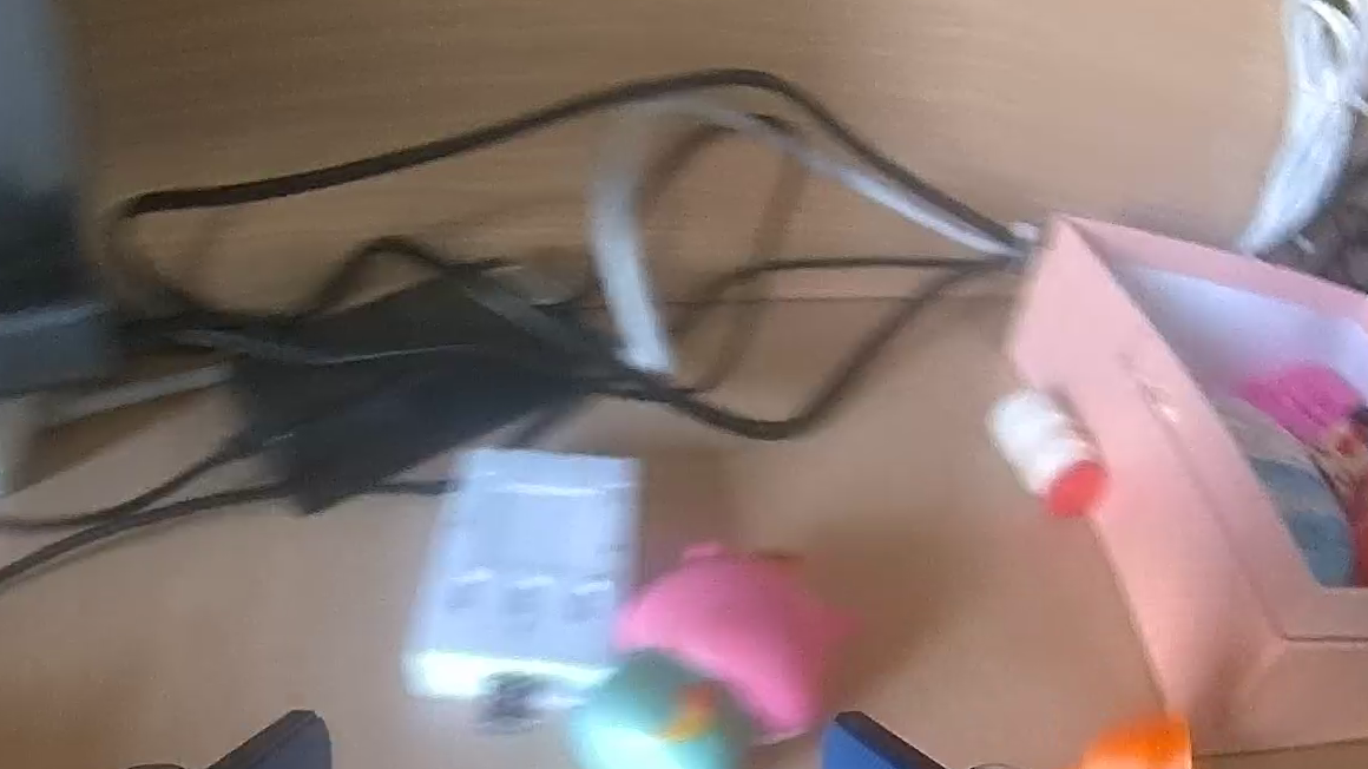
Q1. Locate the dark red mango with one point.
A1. I don't see a dark red mango.

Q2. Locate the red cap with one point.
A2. <1076, 490>

